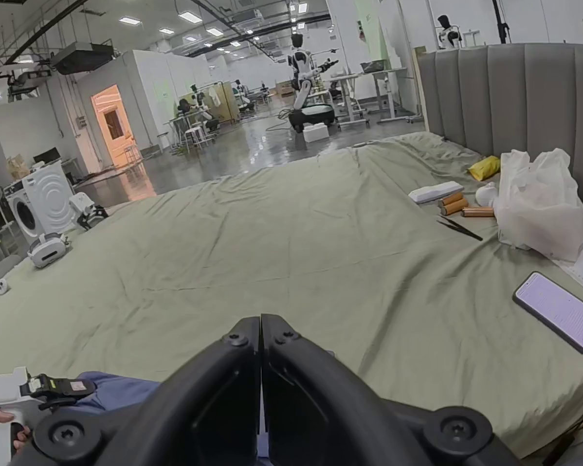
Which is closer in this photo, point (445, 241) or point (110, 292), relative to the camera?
point (445, 241)

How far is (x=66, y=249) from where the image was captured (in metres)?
0.90

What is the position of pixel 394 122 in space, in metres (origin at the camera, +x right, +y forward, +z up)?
(1.483, 3.528, 1.503)

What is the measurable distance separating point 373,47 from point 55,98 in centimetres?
811.9

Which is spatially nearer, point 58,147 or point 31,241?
point 31,241

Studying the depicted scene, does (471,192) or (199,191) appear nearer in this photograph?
(471,192)

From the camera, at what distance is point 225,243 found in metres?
0.71

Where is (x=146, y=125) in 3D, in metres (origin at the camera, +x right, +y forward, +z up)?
(-3.768, 6.133, 2.740)

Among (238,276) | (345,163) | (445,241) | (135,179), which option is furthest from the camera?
(135,179)

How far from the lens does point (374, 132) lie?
3294 millimetres

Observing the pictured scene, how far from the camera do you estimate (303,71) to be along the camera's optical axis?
12.023ft

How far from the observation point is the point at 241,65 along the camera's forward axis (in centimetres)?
638.3

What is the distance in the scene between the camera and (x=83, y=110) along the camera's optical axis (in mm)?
5837

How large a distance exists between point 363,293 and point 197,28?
8.23m

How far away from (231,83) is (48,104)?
5601mm

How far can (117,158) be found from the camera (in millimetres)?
6391

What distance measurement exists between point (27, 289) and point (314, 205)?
1.05 m

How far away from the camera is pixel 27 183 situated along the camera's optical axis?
1.83 metres

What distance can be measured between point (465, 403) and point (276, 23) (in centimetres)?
844.9

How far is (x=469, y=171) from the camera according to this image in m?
0.69

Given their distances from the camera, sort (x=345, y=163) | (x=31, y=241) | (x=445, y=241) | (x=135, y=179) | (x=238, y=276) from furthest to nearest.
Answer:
(x=135, y=179) → (x=31, y=241) → (x=345, y=163) → (x=238, y=276) → (x=445, y=241)

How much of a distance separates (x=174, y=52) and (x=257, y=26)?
247.9 centimetres

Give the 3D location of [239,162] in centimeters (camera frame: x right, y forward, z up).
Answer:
(-71.0, 367.1, 97.2)
